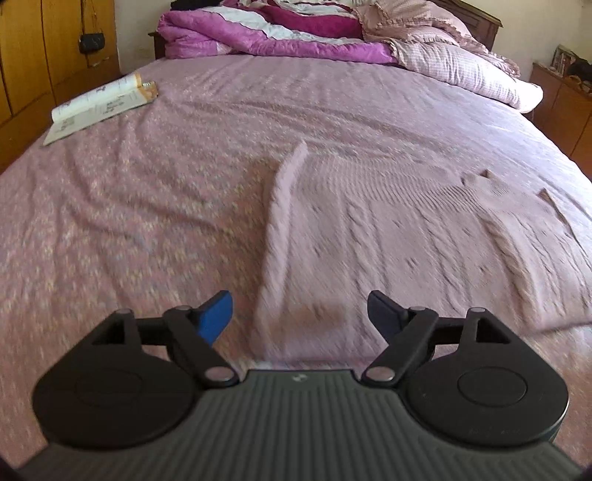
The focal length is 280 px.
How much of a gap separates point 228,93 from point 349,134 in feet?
1.018

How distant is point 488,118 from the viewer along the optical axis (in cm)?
66.3

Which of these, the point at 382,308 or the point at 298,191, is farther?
the point at 298,191

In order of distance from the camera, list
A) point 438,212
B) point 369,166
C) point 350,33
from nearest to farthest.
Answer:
1. point 438,212
2. point 369,166
3. point 350,33

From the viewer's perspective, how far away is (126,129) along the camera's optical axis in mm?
376

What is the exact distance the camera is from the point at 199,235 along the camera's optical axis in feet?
0.758

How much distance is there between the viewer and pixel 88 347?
5.7cm

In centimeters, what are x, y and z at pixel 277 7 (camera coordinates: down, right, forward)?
(-112.5, -11.6, 106.6)

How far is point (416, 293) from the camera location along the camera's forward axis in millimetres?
191

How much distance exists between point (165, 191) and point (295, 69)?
63.0 cm

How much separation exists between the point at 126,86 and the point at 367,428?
77.0cm

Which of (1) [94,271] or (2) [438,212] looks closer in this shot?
(1) [94,271]

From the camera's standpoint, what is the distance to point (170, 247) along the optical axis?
0.217 meters

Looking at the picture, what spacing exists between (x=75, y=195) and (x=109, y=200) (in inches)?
2.51

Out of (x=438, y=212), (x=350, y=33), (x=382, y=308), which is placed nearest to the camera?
(x=382, y=308)

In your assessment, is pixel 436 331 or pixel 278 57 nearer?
pixel 436 331

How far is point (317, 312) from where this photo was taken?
0.560ft

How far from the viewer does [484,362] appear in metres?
0.055

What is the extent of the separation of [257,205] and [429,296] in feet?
0.575

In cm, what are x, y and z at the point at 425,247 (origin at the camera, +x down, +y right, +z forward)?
(1.6, 11.0, 22.6)

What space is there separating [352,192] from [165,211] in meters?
0.187

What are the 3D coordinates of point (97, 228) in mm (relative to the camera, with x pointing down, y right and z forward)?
(0, -204, 222)

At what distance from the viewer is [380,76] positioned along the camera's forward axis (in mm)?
744
